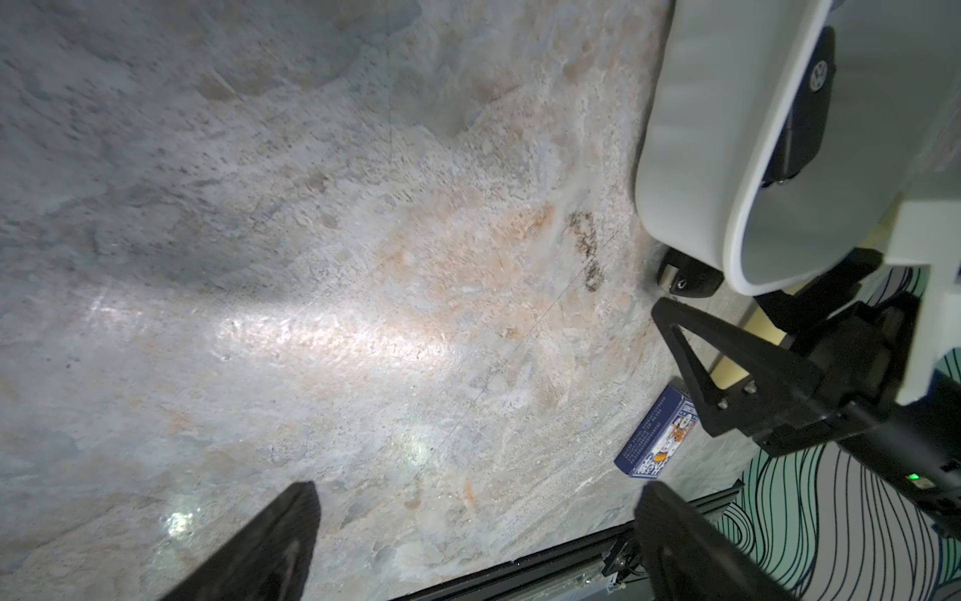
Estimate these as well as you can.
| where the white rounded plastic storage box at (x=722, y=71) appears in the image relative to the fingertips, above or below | Above |
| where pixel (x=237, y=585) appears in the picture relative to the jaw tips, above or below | Below |
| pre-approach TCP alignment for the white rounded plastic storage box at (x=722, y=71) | Right: 0.096 meters, up: 0.105 meters |
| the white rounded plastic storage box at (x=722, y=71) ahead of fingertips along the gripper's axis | 0.092 meters |
